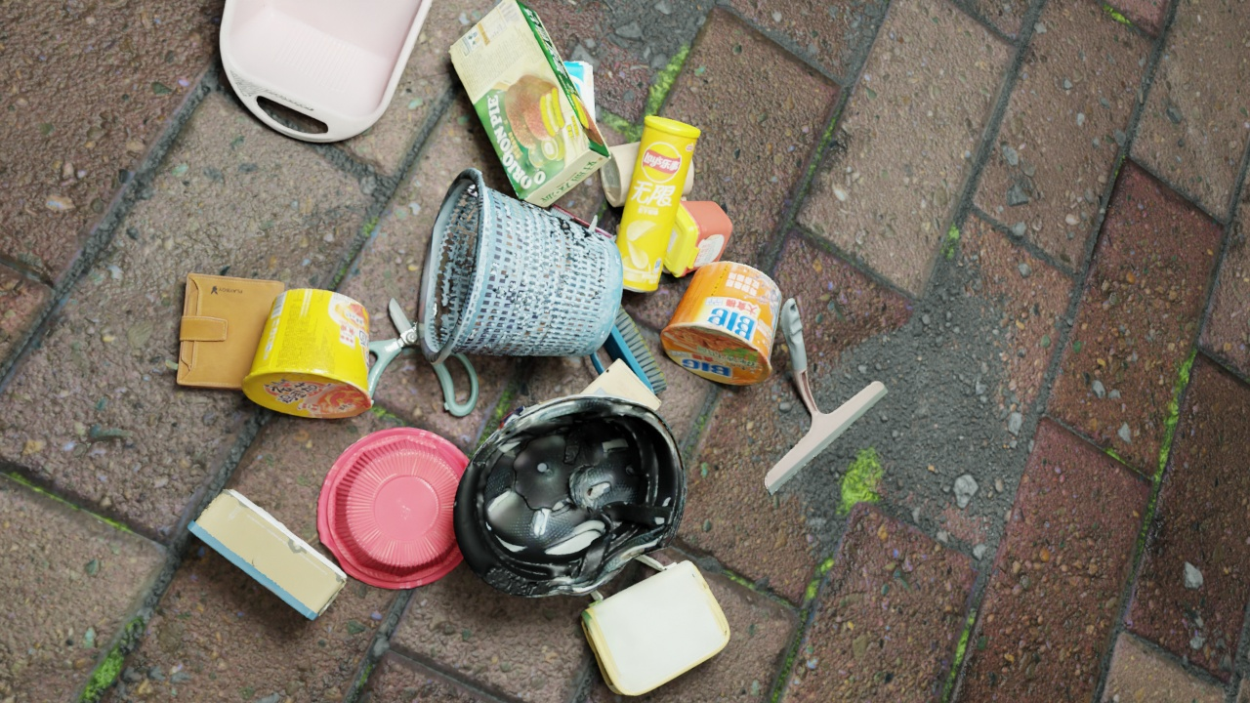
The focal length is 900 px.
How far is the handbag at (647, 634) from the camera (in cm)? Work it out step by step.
Edge pixels: (593, 652), (709, 586)
Actual size across the view ≈ 16.9 cm
Size in pixels = sqrt((709 - 593)^2 + (652 - 586)^2) = 133 px
Depth = focal length * actual size / size in pixels = 900 * 16.9 / 133 = 114.4 cm
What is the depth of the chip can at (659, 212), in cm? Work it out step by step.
Edge pixels: (676, 120), (634, 291)
Actual size across the view ≈ 22.4 cm
Size in pixels = sqrt((676 - 634)^2 + (291 - 120)^2) = 176 px
Depth = focal length * actual size / size in pixels = 900 * 22.4 / 176 = 114.5 cm
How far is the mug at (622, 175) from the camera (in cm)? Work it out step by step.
Edge pixels: (600, 179), (693, 163)
Actual size across the view ≈ 12.7 cm
Size in pixels = sqrt((693 - 600)^2 + (179 - 163)^2) = 94 px
Depth = focal length * actual size / size in pixels = 900 * 12.7 / 94 = 121.6 cm
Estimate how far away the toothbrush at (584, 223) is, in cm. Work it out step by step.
Edge pixels: (552, 206), (672, 244)
Actual size across the view ≈ 17.0 cm
Size in pixels = sqrt((672 - 552)^2 + (244 - 206)^2) = 126 px
Depth = focal length * actual size / size in pixels = 900 * 17.0 / 126 = 121.4 cm
